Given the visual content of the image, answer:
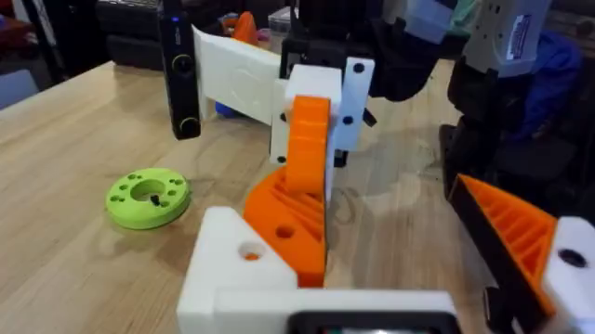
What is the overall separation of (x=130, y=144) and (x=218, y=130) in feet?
0.42

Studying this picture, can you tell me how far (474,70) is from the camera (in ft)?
1.33

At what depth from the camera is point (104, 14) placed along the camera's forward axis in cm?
67.0

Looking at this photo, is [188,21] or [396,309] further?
[188,21]

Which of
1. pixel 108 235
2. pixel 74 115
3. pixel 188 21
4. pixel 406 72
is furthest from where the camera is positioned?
pixel 74 115

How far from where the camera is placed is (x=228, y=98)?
301 mm

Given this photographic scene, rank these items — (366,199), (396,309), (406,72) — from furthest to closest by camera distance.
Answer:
(366,199) > (406,72) > (396,309)

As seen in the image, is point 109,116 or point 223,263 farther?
point 109,116

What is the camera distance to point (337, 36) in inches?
12.25

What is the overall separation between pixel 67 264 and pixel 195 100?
200 millimetres

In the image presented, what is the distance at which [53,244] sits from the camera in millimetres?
343

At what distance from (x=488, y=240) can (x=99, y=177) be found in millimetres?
434

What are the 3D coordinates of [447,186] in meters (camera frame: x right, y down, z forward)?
(0.199, 0.022, 0.442)

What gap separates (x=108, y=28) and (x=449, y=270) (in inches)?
29.44

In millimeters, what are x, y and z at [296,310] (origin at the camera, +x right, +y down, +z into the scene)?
(0, 41, 100)

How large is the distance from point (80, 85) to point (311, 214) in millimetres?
661

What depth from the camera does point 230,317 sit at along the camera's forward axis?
10.3cm

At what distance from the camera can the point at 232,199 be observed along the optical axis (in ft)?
1.35

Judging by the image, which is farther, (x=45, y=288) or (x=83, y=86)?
(x=83, y=86)

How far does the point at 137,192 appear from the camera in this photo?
0.40 m

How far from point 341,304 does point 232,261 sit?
4.7 cm

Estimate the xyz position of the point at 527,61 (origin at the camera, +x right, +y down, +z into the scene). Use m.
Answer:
(0.256, -0.120, 0.373)

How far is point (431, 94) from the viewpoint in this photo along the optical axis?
70.0 centimetres
